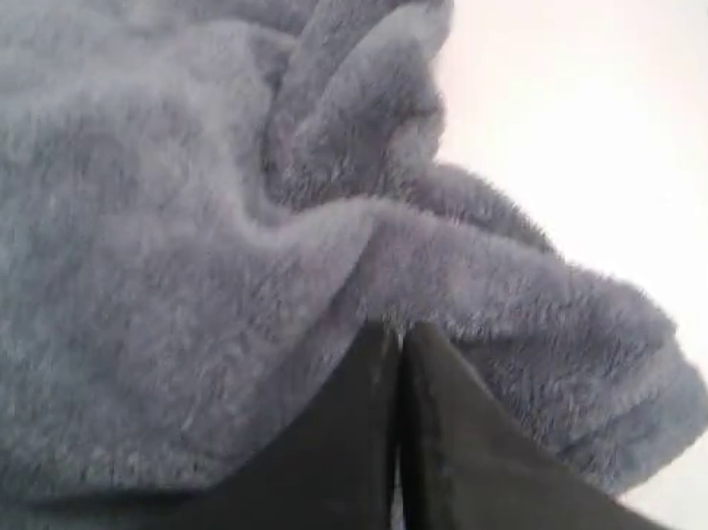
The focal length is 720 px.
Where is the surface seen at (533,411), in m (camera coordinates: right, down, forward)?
(0.051, 0.041, 0.207)

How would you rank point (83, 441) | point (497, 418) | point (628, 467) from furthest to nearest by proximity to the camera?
point (628, 467) > point (83, 441) > point (497, 418)

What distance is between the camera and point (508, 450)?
7.8 cm

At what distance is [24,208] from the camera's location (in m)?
0.173

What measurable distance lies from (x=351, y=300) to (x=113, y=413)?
0.230 ft

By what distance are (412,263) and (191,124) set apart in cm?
7.2

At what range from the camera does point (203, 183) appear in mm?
173

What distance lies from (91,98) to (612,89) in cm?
17.4

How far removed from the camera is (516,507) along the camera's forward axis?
65mm

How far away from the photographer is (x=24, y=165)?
176 mm

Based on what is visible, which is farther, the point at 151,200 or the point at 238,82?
the point at 238,82

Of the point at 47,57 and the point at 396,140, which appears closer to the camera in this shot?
the point at 47,57

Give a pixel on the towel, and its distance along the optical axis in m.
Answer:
[186,181], 0.173 m

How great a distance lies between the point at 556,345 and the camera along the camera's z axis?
0.203m

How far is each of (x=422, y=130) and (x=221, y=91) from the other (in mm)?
68

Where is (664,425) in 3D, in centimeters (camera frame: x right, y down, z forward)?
(8.4, 4.3, 19.6)

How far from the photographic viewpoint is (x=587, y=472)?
20.1cm

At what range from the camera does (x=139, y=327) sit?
16.7 centimetres
